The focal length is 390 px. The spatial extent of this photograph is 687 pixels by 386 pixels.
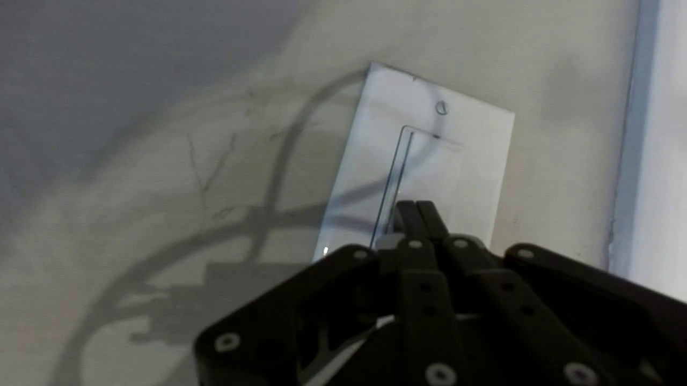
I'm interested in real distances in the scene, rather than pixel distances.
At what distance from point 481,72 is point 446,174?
6.1 centimetres

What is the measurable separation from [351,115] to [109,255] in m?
0.123

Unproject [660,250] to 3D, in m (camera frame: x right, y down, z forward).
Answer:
(0.169, 0.030, 0.212)

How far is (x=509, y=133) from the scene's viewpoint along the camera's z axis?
0.209 m

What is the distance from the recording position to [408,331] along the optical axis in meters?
0.081

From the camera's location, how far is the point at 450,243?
5.19 inches

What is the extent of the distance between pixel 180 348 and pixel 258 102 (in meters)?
0.113

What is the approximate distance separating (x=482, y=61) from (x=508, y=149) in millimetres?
49

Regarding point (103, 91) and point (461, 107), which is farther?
point (461, 107)

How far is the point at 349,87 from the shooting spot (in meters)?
0.194

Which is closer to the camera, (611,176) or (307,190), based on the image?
(307,190)

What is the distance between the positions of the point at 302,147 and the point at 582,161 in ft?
0.509

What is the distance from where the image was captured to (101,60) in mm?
172

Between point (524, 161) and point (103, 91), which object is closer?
point (103, 91)

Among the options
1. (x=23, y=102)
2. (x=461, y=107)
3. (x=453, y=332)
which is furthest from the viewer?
(x=461, y=107)

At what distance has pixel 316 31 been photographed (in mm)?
194

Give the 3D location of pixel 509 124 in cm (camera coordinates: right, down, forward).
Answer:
(8.7, -3.8, 21.0)

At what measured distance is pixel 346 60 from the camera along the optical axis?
0.640ft

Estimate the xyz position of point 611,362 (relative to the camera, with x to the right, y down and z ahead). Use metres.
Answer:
(0.053, 0.033, 0.078)

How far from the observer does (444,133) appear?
0.200 m

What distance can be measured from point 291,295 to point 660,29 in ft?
0.875

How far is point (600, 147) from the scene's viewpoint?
22.2 cm

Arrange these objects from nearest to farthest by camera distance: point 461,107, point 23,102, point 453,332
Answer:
point 453,332, point 23,102, point 461,107
